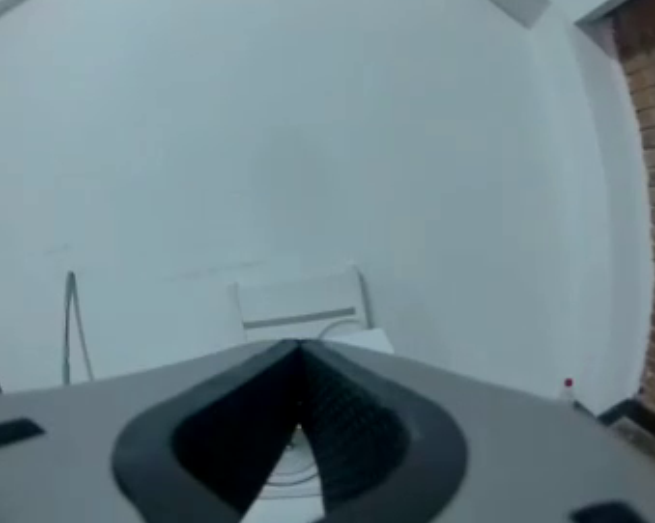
Depth of the spot at pixel column 333, row 82 from the viewer, in cm? Roughly is fine. Write numbers in words. -> Seventy centimetres.
Is the spot at pixel column 358, row 97 at less than 60 centimetres from the camera? -> Nope.
Camera distance of the spot at pixel column 128, row 134, in cm? Roughly is fine. Write numbers in words. -> Sixty-nine centimetres.
depth from camera for the spot at pixel column 373, row 238
Answer in cm. Roughly is fine. Write numbers in words. -> Eighty centimetres.
